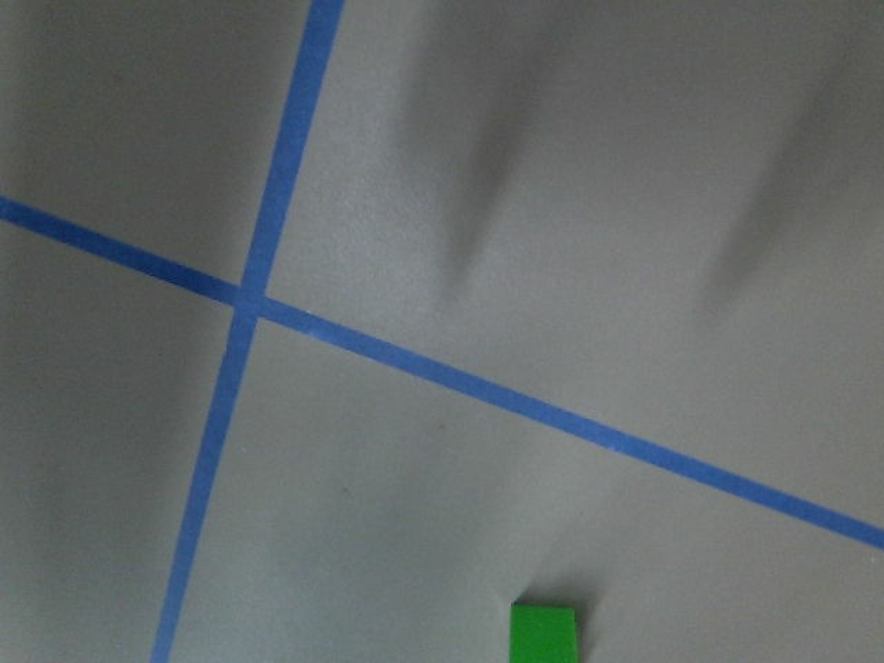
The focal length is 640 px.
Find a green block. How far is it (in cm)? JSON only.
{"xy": [542, 631], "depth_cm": 34.1}
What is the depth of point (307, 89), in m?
0.23
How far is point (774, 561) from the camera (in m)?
0.31
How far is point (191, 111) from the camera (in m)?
0.24
